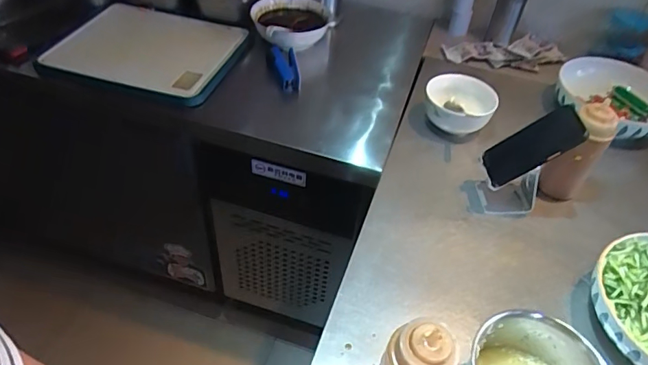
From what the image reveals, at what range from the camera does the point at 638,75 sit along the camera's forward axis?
973mm

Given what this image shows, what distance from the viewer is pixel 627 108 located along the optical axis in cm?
93.4

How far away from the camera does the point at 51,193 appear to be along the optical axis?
3.825 ft

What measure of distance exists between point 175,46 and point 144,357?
2.895 feet

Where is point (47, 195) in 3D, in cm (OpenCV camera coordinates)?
(-68.7, 3.1, 117.5)

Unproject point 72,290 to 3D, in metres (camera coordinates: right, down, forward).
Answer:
(-0.727, 0.312, 1.369)

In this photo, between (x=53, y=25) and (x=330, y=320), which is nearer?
(x=330, y=320)

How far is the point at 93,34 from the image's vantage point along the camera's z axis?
3.266ft

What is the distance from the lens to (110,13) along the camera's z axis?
103.9cm

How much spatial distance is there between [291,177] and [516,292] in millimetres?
440

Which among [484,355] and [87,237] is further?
[87,237]

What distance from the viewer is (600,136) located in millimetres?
699

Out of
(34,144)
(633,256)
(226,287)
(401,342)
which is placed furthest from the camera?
(226,287)

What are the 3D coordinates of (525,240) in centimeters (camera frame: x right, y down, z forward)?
(31.2, 9.0, 73.5)

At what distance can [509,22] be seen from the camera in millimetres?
1098

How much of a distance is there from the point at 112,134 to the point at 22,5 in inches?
19.44

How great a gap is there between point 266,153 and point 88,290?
0.863 meters

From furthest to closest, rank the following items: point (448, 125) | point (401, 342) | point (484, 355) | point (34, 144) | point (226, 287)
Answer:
point (226, 287)
point (34, 144)
point (448, 125)
point (484, 355)
point (401, 342)

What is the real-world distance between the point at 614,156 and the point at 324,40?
2.084 feet

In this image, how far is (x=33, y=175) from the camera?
1145 millimetres

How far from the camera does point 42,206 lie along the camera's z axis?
1197mm

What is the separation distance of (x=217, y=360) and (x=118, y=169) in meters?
0.647
